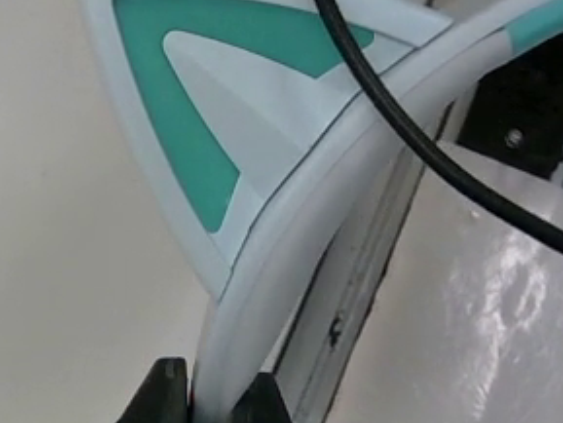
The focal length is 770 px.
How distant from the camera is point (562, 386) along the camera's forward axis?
1.581 feet

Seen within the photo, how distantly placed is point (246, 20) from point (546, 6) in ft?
0.14

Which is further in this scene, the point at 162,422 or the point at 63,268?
the point at 63,268

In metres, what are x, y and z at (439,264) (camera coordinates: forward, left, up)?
(0.509, -0.104, -0.036)

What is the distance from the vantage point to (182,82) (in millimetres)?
115

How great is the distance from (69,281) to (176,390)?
399 millimetres

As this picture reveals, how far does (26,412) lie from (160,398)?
15.37 inches

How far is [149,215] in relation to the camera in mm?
518

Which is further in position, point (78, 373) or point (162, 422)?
point (78, 373)

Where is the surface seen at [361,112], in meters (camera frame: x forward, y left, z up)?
(0.113, -0.011, 0.014)

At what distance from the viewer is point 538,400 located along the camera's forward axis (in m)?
0.48

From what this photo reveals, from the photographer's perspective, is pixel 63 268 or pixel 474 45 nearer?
pixel 474 45

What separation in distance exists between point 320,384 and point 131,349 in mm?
124

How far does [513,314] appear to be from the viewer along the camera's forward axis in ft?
1.63

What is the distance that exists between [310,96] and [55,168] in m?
0.44

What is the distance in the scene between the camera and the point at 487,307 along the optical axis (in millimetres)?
499

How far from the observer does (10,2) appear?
575mm

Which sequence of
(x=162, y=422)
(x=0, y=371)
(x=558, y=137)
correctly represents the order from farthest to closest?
(x=558, y=137) → (x=0, y=371) → (x=162, y=422)

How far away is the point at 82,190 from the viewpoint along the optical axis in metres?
0.52

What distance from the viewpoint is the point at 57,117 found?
0.54m

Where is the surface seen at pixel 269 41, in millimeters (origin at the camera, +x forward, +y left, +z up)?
(114, 2, 24)

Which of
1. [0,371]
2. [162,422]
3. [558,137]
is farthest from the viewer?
[558,137]

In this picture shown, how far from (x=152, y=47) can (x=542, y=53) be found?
49.2cm
